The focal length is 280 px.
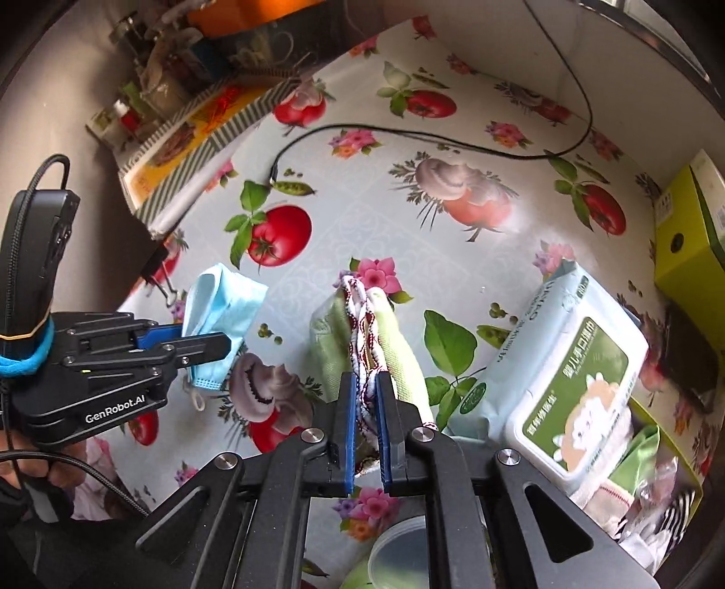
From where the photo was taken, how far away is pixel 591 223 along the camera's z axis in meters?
0.204

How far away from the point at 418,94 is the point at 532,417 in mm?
377

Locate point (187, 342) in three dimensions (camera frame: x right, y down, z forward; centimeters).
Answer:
(-10.4, 2.0, 14.3)

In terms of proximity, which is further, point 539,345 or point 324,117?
point 324,117

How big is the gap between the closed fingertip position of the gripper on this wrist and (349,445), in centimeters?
4.9

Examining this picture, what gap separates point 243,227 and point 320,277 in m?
0.109

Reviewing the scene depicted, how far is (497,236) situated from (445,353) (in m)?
0.112

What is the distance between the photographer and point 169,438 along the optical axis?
21.0 centimetres

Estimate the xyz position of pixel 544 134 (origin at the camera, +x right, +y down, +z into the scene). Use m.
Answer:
(0.232, -0.220, 0.245)

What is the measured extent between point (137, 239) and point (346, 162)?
0.321 metres

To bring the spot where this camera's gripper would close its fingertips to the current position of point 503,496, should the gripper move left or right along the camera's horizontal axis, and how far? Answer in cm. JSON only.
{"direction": "right", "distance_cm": 3.5}

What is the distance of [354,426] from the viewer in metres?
0.091

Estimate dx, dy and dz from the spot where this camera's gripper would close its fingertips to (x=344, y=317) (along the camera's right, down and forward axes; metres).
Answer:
(-0.011, -0.031, 0.033)

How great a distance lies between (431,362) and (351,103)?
0.317 meters

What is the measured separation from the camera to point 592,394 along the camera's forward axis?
11.1 cm

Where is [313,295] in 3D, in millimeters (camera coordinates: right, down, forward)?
(-40, -10, 226)

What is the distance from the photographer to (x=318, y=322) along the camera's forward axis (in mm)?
173

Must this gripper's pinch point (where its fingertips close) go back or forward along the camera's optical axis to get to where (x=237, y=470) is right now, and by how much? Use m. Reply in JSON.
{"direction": "back", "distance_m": 0.068}

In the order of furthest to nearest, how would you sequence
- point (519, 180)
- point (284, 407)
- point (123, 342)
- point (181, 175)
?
point (181, 175)
point (519, 180)
point (284, 407)
point (123, 342)

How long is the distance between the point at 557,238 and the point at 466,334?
0.432ft

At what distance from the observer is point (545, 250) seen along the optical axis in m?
0.205

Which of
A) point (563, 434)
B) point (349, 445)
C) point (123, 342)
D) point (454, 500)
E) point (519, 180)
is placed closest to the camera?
point (454, 500)

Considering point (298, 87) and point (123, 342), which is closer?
point (123, 342)

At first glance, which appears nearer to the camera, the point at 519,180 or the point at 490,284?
the point at 490,284

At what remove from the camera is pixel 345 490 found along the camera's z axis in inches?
2.66

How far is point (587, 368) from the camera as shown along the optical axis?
116mm

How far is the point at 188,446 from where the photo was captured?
8.07 inches
